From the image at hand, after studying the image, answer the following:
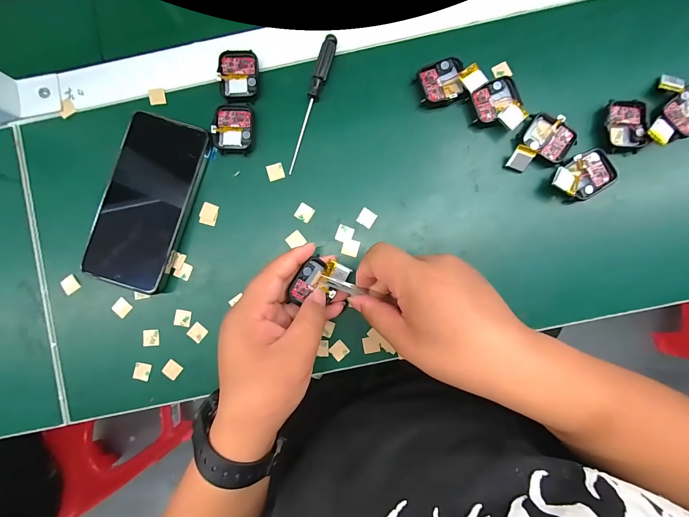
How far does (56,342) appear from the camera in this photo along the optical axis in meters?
0.288

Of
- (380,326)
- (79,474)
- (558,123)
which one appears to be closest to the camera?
(380,326)

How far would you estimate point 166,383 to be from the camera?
0.929 feet

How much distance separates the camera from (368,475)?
0.223m

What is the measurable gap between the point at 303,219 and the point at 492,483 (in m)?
0.249

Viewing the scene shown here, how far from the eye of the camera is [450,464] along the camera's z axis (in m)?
0.218

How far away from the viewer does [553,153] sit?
10.69 inches

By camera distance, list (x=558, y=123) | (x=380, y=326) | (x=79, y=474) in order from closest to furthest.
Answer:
(x=380, y=326) → (x=558, y=123) → (x=79, y=474)

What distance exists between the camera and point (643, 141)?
0.880ft

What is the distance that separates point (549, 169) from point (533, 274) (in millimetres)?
101

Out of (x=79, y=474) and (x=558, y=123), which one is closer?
(x=558, y=123)

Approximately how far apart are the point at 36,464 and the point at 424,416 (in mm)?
695

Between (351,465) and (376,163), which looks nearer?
(351,465)

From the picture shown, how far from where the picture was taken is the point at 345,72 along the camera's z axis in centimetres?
28.3

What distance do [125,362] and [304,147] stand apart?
272 mm

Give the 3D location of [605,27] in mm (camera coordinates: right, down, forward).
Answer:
(275, -244, 309)

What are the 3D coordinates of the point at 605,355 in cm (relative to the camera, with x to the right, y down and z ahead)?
(72.8, 26.9, 82.0)

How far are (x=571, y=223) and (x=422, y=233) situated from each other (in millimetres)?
141

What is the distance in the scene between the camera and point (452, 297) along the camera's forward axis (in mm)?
183

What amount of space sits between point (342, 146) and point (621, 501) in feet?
1.038

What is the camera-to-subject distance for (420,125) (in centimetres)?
28.1

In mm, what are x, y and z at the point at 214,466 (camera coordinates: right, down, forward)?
(-90, 143, 203)

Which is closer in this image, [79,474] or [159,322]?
[159,322]
